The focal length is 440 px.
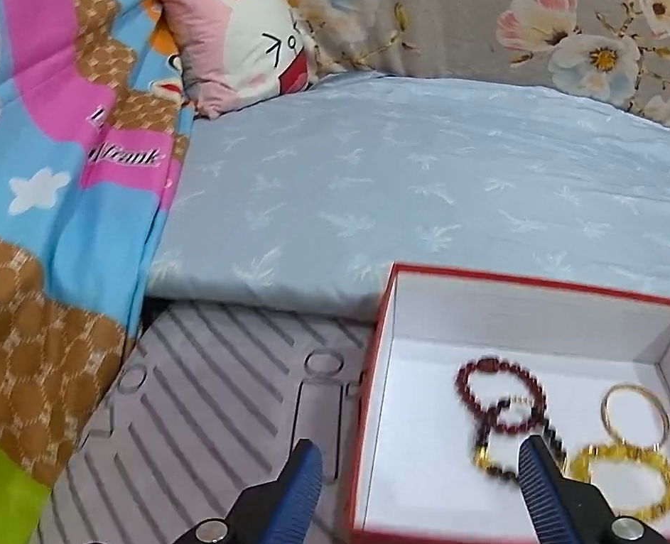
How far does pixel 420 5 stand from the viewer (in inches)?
33.07

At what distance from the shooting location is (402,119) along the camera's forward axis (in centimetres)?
69.4

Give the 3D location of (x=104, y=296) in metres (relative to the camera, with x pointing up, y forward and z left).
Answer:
(-0.013, 0.316, 0.186)

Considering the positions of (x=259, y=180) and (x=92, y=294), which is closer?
(x=92, y=294)

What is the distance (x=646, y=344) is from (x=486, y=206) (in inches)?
8.42

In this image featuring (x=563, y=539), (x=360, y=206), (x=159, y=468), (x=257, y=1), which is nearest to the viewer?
(x=563, y=539)

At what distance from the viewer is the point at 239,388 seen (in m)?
0.278

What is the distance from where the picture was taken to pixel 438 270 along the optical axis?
11.00 inches

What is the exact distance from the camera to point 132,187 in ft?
1.301

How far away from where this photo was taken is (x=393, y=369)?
28.8 centimetres

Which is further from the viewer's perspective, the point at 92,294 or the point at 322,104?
the point at 322,104

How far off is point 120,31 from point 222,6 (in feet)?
0.695

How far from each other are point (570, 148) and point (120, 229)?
2.191 ft

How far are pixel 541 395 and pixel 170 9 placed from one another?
0.826 m

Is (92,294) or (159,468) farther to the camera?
(92,294)

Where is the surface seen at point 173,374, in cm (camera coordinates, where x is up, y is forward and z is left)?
(-6.8, 29.0, 11.7)

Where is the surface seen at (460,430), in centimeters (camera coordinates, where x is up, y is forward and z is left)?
(-9.5, 24.3, -7.4)

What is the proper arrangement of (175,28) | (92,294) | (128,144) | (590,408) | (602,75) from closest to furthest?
1. (590,408)
2. (92,294)
3. (128,144)
4. (175,28)
5. (602,75)

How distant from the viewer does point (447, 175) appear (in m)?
0.484

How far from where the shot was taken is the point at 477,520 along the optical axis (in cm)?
19.3

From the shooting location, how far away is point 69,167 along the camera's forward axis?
1.181ft

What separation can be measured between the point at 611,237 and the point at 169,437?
0.431 m

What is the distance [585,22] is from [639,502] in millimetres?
981
